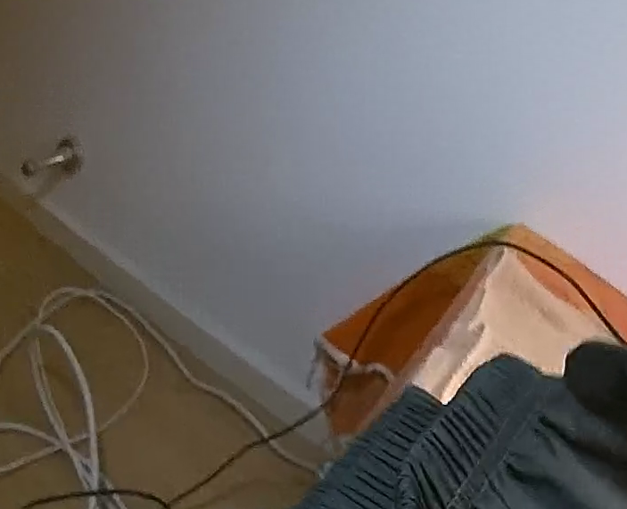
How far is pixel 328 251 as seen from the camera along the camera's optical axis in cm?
53.2

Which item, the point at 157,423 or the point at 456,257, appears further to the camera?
the point at 157,423

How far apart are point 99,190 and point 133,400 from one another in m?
0.256

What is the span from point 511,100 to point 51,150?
54.2 centimetres

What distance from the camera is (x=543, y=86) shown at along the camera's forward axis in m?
0.395

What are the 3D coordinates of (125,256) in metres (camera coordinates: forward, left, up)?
(0.650, 0.231, 0.007)

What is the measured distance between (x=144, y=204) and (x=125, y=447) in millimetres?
267

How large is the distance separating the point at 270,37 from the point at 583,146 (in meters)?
0.287

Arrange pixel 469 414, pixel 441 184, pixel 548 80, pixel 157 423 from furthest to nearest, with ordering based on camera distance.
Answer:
pixel 157 423 > pixel 441 184 > pixel 548 80 > pixel 469 414

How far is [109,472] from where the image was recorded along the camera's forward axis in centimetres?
47.9

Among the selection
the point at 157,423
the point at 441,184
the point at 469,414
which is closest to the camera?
the point at 469,414

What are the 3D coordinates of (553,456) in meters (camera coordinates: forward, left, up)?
(0.147, -0.073, -0.060)

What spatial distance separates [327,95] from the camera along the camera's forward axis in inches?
18.83

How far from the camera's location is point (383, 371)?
1.623ft

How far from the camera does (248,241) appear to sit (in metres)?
0.569

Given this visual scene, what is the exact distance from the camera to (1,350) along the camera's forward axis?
1.741 feet

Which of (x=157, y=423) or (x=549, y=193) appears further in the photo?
(x=157, y=423)

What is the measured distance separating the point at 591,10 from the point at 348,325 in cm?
35.8

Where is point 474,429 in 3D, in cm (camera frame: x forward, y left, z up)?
(15.0, -4.7, -5.1)

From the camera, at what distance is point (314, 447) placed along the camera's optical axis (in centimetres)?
59.4

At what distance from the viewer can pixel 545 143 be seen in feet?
1.339

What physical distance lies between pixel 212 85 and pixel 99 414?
349mm

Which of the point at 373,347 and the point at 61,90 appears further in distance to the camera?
the point at 61,90
